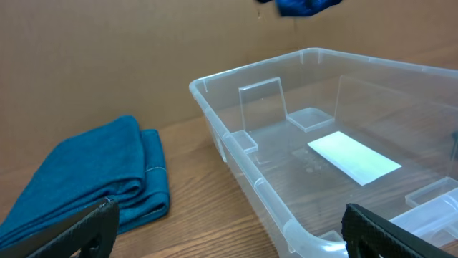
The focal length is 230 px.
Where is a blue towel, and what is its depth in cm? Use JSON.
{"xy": [94, 178], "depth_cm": 35.4}
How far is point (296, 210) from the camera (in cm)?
29.6
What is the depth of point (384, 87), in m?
0.325
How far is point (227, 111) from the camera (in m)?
0.478
